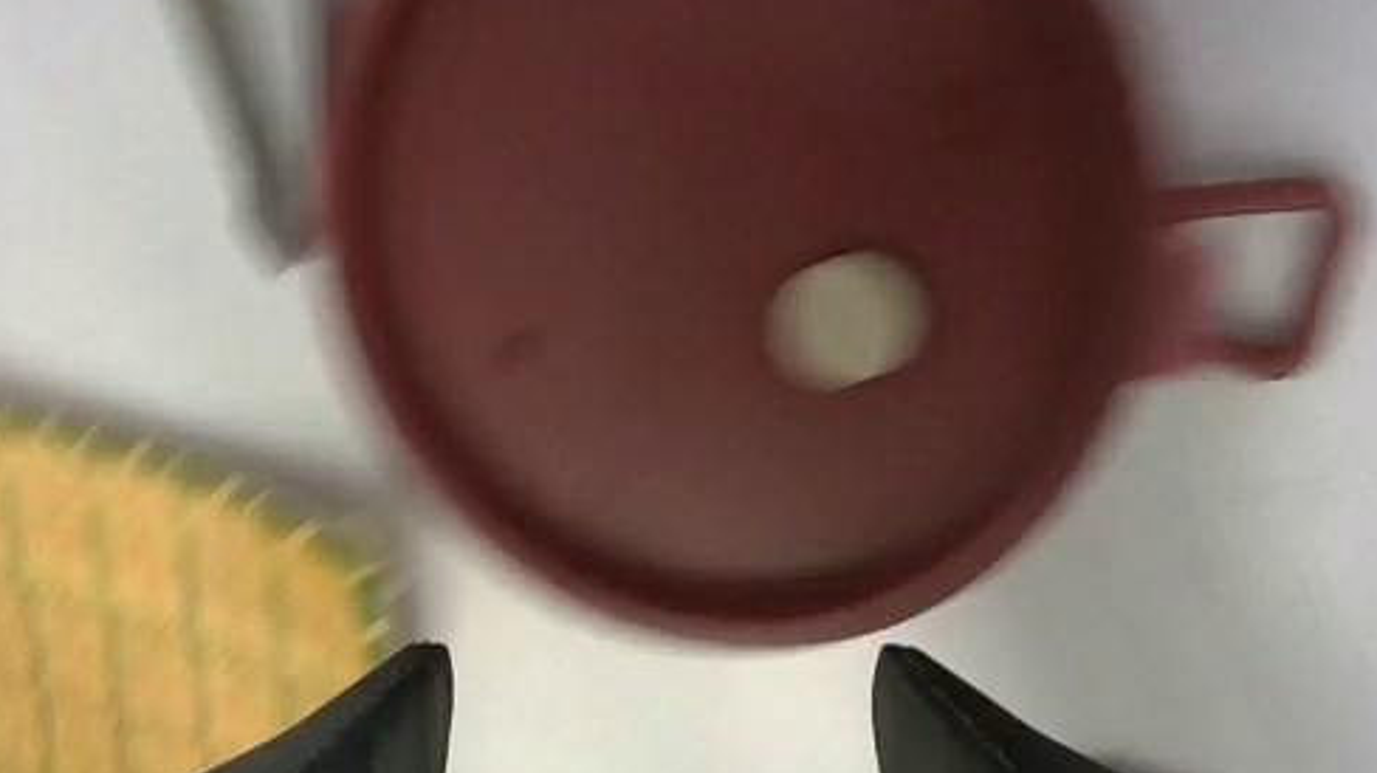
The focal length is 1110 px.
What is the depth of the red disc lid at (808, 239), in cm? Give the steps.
Physical size ≈ 13.8 cm
Edge pixels: (337, 239), (1149, 239)
Apparent size = 1149 − 337 = 812 px
Depth = focal length × physical size / apparent size = 1110 × 13.8 / 812 = 18.9 cm
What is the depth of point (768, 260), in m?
0.186
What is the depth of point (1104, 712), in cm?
26.0
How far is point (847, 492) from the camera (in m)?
0.195
